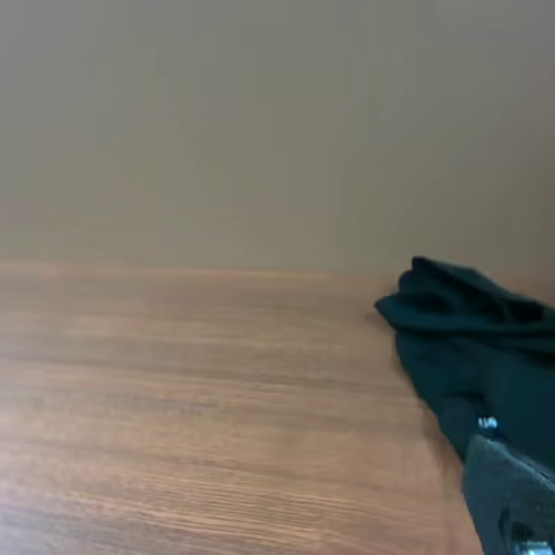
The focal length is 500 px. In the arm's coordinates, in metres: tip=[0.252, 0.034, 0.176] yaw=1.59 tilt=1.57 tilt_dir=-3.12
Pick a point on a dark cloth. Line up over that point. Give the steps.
Dark cloth: pixel (503, 363)
Going straight down, the gripper lands: below the picture
Offset right in the picture: about 0.198 m
Offset up in the picture: about 0.248 m
Picture right, in the arm's axes = (cos(yaw), sin(yaw)) = (cos(1.59), sin(1.59)) = (-0.019, 1.000)
Picture up, in the arm's axes = (-sin(yaw), cos(yaw)) = (-1.000, -0.019)
Move = offset right * picture right + offset up * picture up = 0.198 * (-0.019, 1.000) + 0.248 * (-1.000, -0.019) = (-0.252, 0.193) m
Target = tip + move = (0.252, 0.034) + (-0.252, 0.193) = (0.000, 0.227) m
Length of the move = sqrt((-0.252)^2 + 0.193^2) = 0.317 m
Lined up before the move (within 0.02 m)? 0.317 >= 0.02, so no
